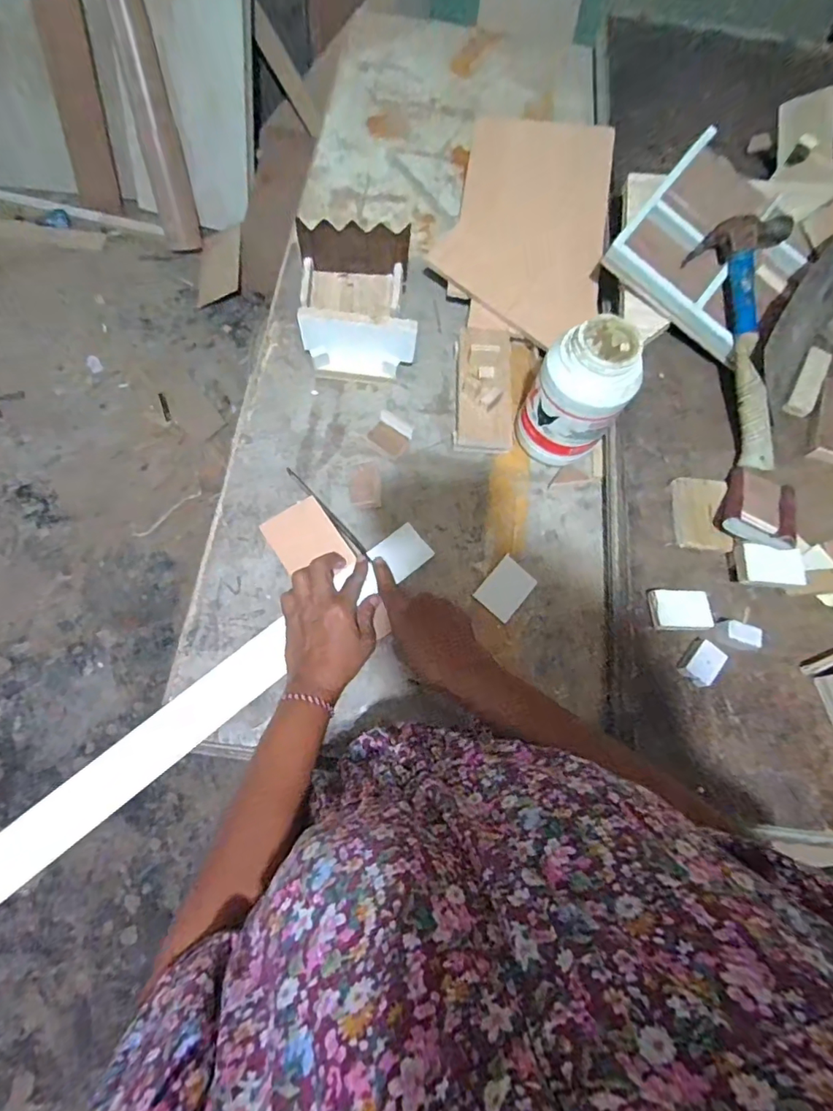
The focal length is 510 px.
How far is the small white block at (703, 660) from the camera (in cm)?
47.1
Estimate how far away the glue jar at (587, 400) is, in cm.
53.8
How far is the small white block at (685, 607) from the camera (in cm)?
48.9
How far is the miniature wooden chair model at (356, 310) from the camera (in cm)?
60.6
